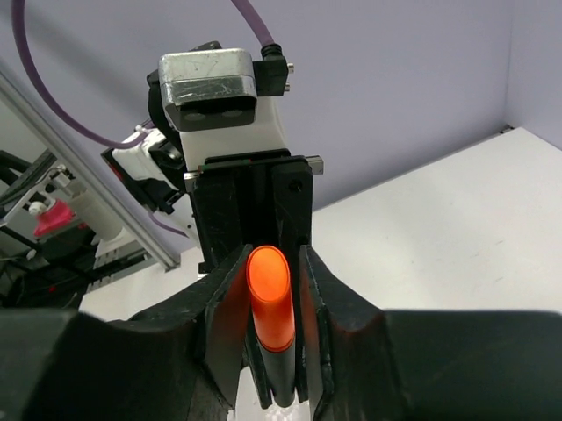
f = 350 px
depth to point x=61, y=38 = 60.7cm
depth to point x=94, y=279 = 109.6cm
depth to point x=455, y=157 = 89.9cm
